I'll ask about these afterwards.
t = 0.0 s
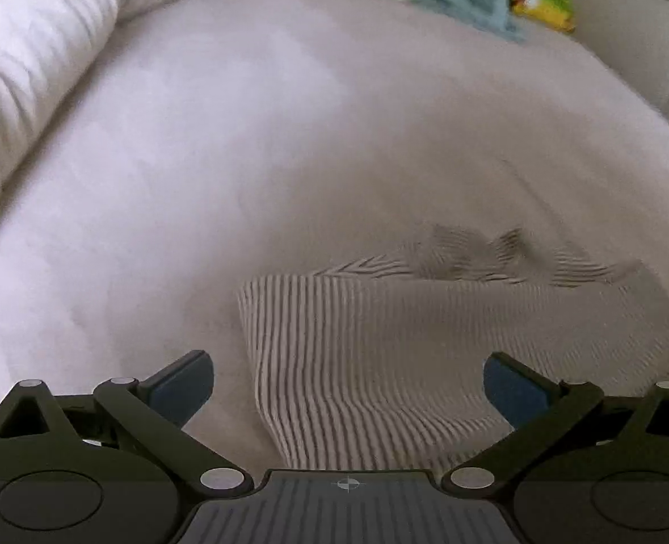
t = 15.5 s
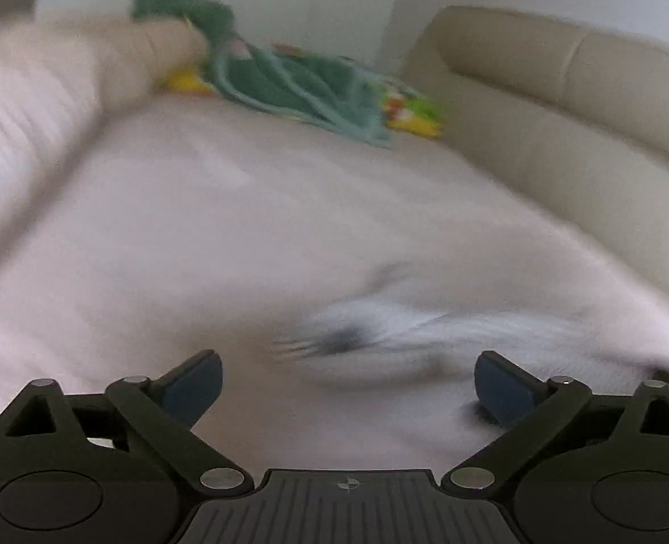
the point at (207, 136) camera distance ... 72.4 cm
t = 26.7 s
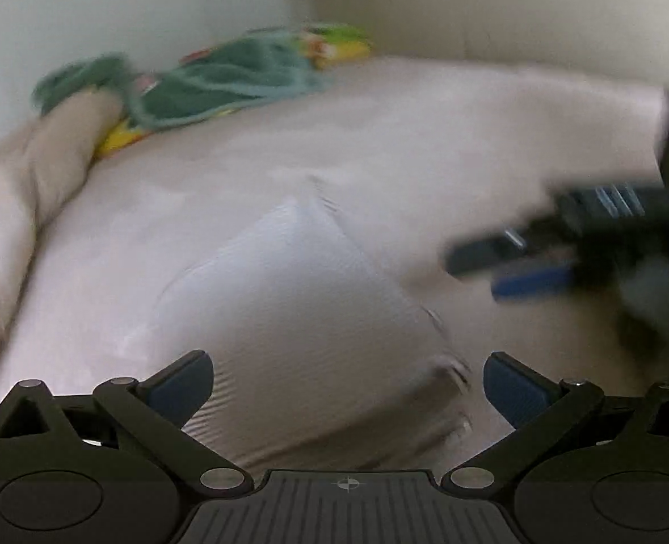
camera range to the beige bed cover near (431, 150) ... 51.0 cm
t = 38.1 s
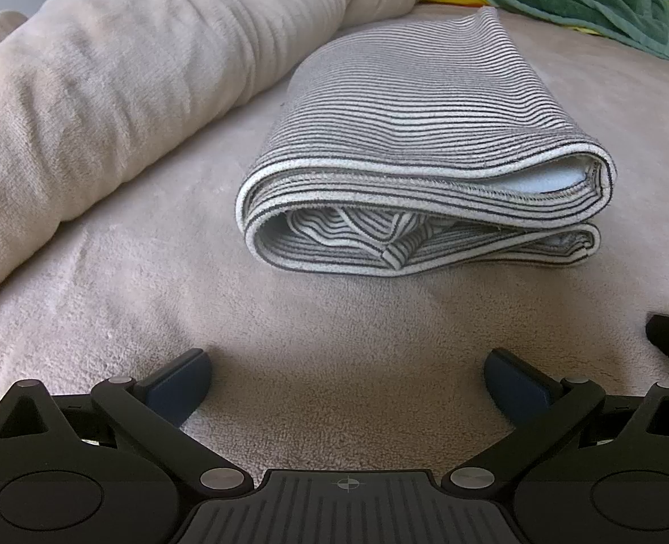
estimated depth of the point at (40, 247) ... 19.0 cm
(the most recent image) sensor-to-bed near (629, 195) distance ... 21.5 cm
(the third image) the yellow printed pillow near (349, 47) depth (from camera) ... 118.9 cm
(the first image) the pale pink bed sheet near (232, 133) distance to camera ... 32.4 cm
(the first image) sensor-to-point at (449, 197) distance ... 32.0 cm
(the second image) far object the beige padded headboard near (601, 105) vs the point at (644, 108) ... the beige padded headboard near (601, 105)
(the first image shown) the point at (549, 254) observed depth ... 29.1 cm
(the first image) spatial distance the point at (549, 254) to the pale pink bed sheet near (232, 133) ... 26.5 cm
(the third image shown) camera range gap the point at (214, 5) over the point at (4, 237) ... 136.4 cm
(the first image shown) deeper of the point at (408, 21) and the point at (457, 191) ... the point at (408, 21)
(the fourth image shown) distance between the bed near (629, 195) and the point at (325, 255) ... 19.5 cm
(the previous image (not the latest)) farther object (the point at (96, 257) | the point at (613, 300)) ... the point at (96, 257)
